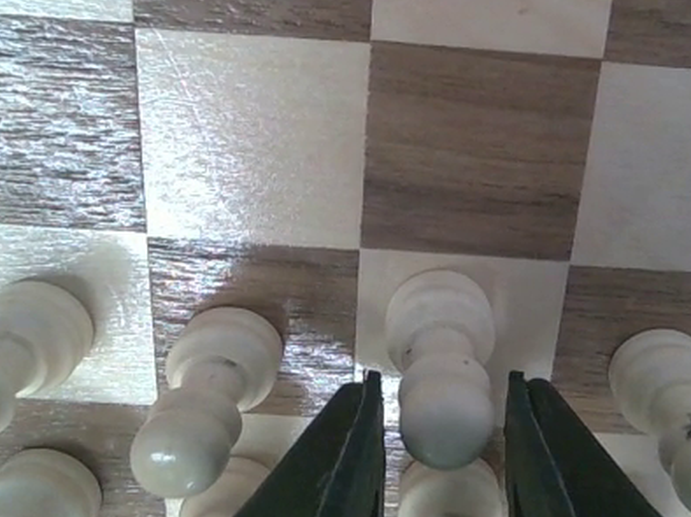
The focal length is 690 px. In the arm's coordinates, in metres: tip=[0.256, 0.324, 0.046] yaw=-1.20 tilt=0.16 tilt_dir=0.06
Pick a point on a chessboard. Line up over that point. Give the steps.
Chessboard: at (276, 58)
Where the gripper would land: (445, 414)
Gap right in the picture ≈ -0.022 m
Gap up in the picture ≈ 0.048 m
Picture right, in the arm's axes = (cos(yaw), sin(yaw)) = (cos(-1.20), sin(-1.20)) = (0.362, -0.932)
Picture up, in the arm's axes = (-sin(yaw), cos(yaw)) = (0.932, 0.362)
Move = gap right × picture right + gap up × picture up = -0.022 × (0.362, -0.932) + 0.048 × (0.932, 0.362) = (0.037, 0.038) m
Goal = tip + move = (0.256, 0.324) + (0.037, 0.038) = (0.293, 0.362) m
Length of the move = √(0.037² + 0.038²) = 0.053 m
Lined up already (within 0.02 m)? 0.053 ≥ 0.02, so no
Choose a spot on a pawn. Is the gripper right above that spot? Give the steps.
Pawn: at (220, 367)
Where the gripper would land: (445, 414)
Gap right in the picture ≈ -0.031 m
Gap up in the picture ≈ 0.008 m
Picture right, in the arm's axes = (cos(yaw), sin(yaw)) = (cos(-1.20), sin(-1.20)) = (0.362, -0.932)
Picture up, in the arm's axes = (-sin(yaw), cos(yaw)) = (0.932, 0.362)
Move = gap right × picture right + gap up × picture up = -0.031 × (0.362, -0.932) + 0.008 × (0.932, 0.362) = (-0.004, 0.032) m
Goal = tip + move = (0.256, 0.324) + (-0.004, 0.032) = (0.252, 0.356) m
Length of the move = √((-0.004)² + 0.032²) = 0.032 m
Lined up (within 0.02 m)? 0.032 ≥ 0.02, so no
